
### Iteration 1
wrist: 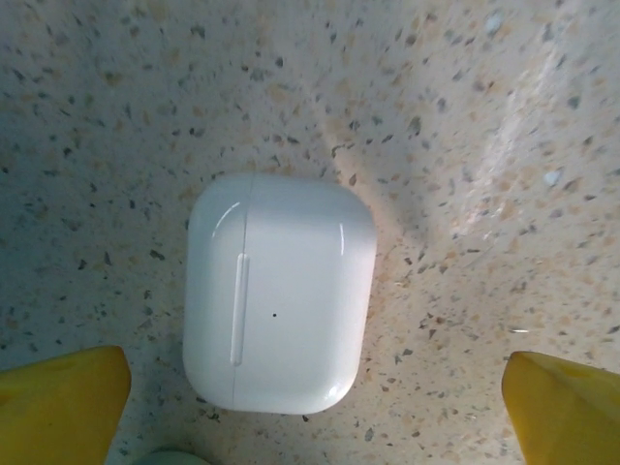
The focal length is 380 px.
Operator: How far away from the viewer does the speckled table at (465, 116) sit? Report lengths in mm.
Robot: 94
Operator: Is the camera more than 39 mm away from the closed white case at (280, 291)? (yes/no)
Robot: yes
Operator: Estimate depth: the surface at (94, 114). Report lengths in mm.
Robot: 97

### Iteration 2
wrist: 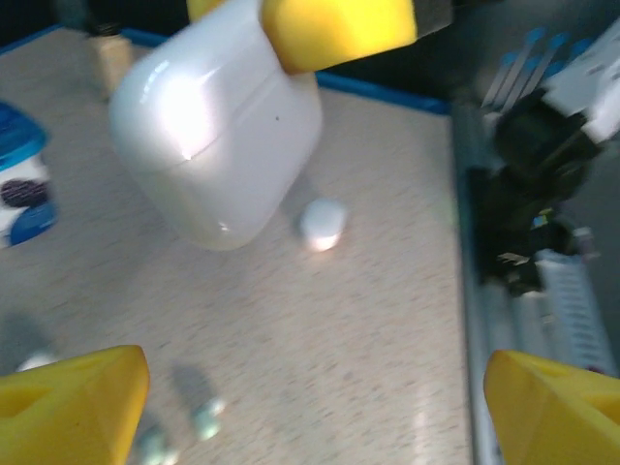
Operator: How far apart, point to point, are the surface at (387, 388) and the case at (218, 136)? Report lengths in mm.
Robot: 282
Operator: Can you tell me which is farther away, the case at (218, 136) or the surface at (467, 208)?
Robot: surface at (467, 208)

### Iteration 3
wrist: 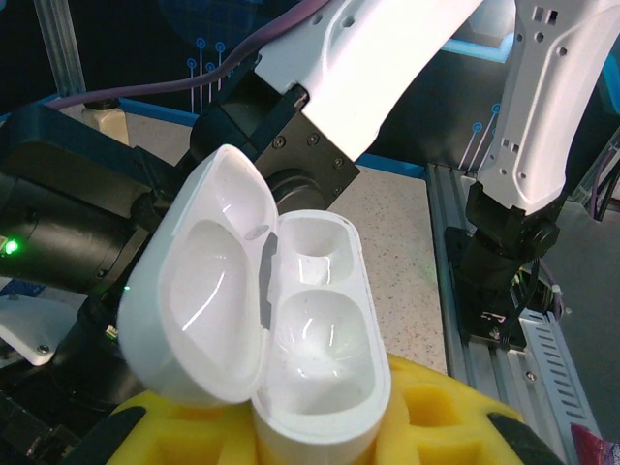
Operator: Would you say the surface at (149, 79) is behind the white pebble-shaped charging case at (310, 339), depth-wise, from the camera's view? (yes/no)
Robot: yes
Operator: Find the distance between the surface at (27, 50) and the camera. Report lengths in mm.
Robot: 662
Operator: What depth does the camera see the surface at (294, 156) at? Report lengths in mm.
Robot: 172
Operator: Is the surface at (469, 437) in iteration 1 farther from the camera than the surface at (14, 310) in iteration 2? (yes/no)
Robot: no
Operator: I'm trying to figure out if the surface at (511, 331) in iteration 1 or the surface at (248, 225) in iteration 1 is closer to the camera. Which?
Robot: surface at (248, 225) in iteration 1
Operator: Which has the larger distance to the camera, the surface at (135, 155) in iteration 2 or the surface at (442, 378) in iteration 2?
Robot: surface at (442, 378) in iteration 2
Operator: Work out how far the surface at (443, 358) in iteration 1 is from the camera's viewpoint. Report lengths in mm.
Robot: 108
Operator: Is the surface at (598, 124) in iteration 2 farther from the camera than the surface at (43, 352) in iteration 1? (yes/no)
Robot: yes
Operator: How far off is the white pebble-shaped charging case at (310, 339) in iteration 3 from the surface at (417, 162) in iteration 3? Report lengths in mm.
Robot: 718
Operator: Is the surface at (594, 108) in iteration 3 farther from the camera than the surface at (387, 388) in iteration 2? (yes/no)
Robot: yes
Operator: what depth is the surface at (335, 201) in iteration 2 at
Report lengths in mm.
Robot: 405
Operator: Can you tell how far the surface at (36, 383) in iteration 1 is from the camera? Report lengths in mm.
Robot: 68
